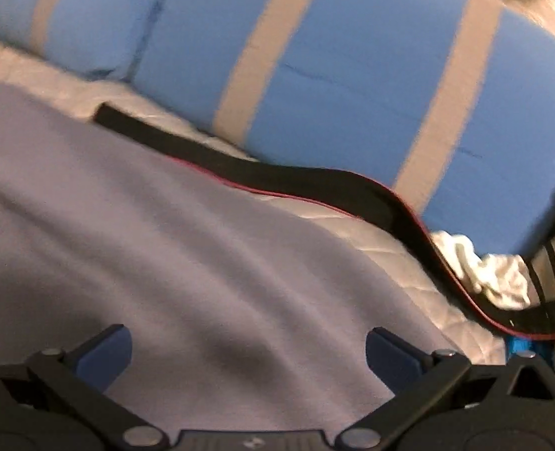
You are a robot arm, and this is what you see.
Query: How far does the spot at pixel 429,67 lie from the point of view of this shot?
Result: It's about 35.3 cm away.
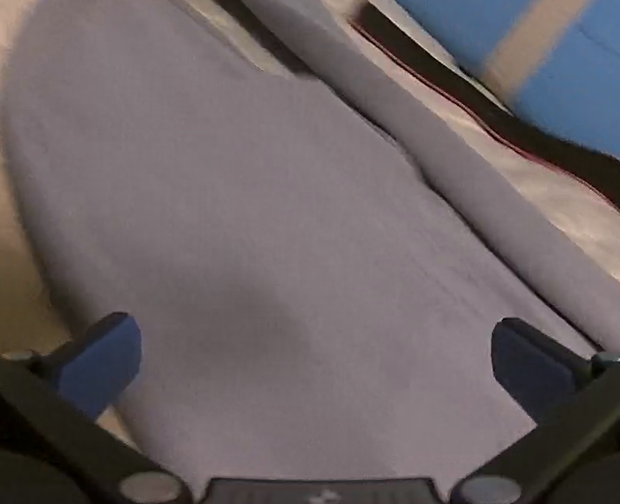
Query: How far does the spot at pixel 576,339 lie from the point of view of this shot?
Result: It's about 34.1 cm away.
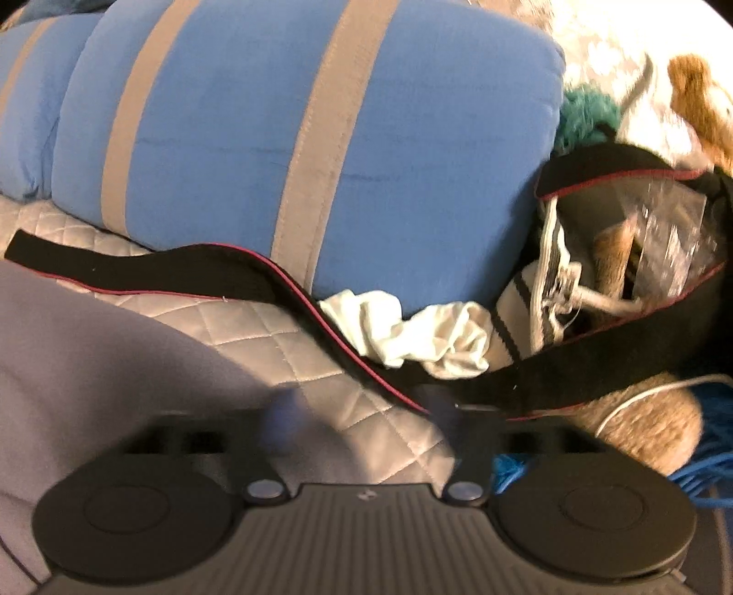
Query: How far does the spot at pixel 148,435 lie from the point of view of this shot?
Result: It's about 7.2 cm away.
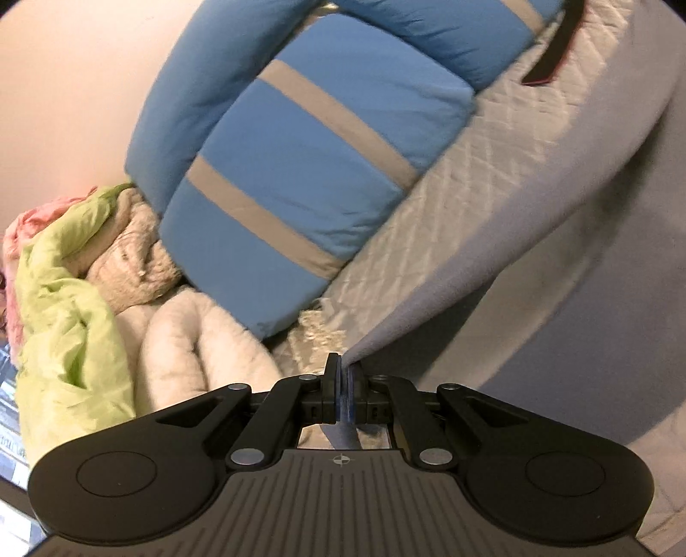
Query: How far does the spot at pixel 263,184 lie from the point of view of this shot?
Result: It's about 48.0 cm away.
